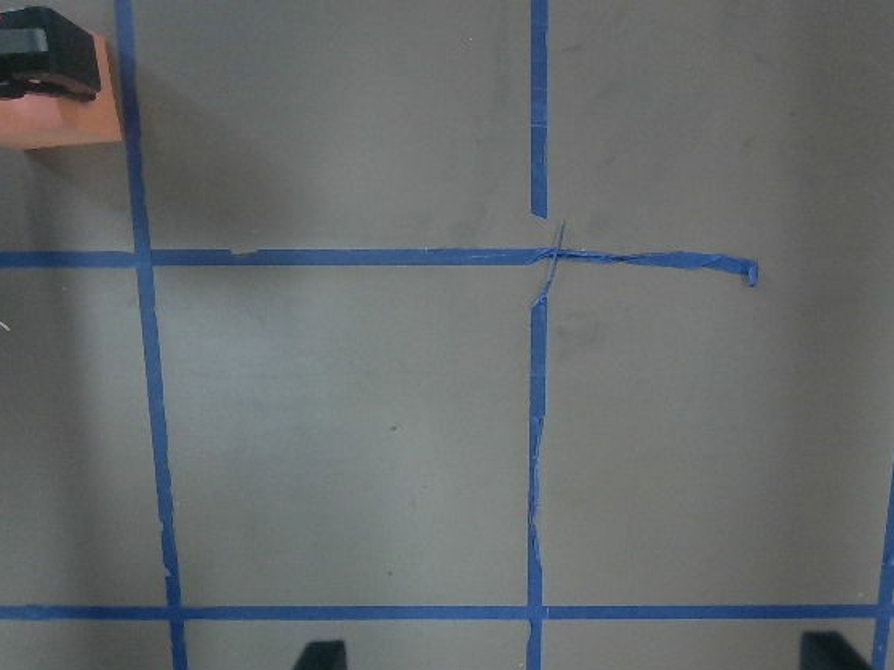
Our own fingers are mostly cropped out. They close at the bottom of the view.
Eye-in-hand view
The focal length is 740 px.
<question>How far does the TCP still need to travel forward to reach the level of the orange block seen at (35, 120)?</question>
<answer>0.245 metres</answer>
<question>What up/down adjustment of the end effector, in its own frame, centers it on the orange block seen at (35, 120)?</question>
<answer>up: 0.169 metres</answer>
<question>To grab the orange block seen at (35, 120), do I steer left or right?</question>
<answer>left</answer>
